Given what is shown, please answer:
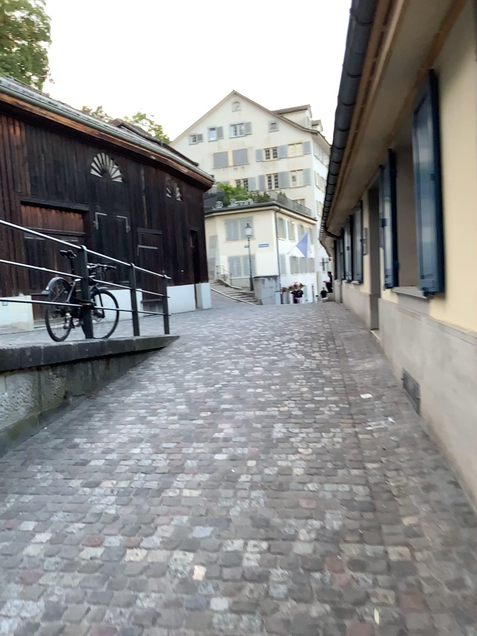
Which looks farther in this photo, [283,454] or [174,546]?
[283,454]

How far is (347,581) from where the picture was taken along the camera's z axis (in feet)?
7.11

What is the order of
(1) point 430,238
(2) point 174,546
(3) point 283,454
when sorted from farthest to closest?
(3) point 283,454 > (1) point 430,238 > (2) point 174,546

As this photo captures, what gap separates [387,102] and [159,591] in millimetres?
3418

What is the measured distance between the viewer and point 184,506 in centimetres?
287

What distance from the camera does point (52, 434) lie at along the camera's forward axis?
4.10 m

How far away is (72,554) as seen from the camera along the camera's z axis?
8.14 feet

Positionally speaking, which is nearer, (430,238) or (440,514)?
(440,514)

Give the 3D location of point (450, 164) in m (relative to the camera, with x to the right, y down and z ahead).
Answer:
(1.10, -0.76, 2.75)

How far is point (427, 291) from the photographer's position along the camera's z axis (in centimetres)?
317

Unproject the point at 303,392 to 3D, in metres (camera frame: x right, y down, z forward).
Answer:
(0.61, 0.76, 4.95)

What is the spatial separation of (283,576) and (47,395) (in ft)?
9.46

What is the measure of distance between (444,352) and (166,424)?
86.3 inches

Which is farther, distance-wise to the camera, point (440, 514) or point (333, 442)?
point (333, 442)

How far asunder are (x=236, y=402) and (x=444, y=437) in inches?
80.4

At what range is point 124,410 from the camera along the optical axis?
15.2 ft

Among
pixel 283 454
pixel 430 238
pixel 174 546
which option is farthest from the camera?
pixel 283 454

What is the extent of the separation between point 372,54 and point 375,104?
0.81 metres

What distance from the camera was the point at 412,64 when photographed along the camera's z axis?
10.4 ft

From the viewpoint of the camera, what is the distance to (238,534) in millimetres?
2566

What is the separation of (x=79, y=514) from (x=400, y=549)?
165 cm

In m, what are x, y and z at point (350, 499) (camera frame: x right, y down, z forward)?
(0.61, 1.01, 2.85)

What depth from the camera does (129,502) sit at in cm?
296
